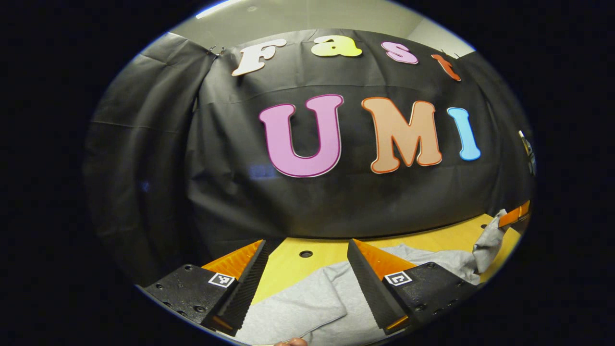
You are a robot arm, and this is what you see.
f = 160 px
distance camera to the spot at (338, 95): 18 in
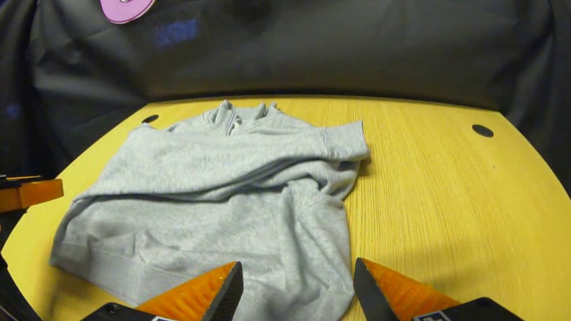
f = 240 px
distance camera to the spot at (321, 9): 16 in
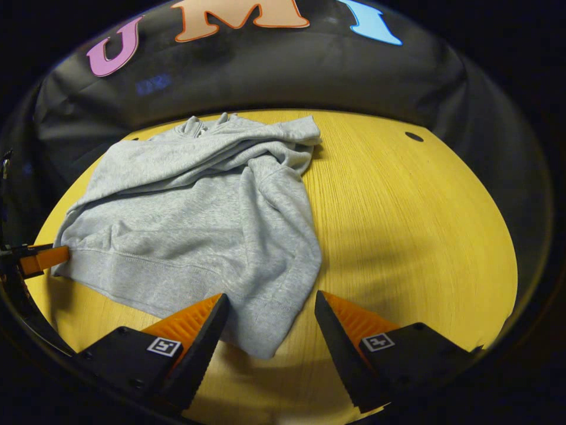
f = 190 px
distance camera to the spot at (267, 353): 4 in
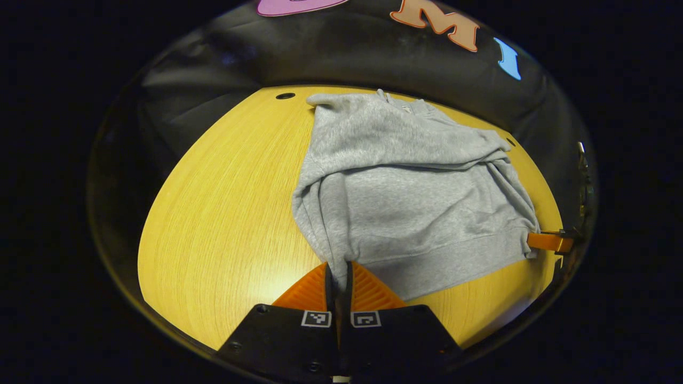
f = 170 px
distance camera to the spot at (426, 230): 6 in
